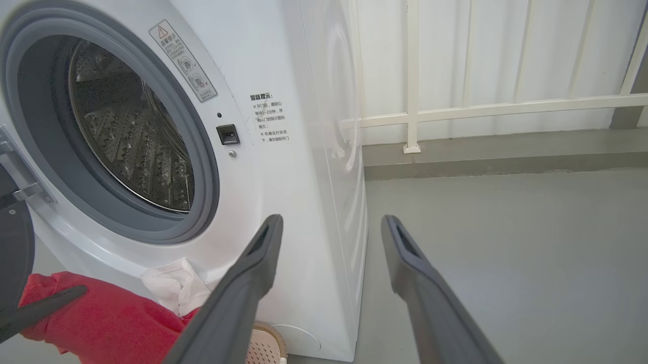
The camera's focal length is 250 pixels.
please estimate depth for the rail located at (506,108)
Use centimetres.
97.8

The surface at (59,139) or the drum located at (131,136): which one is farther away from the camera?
drum located at (131,136)

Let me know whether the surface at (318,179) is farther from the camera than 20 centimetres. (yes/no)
yes

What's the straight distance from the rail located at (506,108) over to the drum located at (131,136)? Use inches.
49.6

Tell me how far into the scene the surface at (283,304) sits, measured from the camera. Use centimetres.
38.7

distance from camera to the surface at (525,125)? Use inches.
41.9

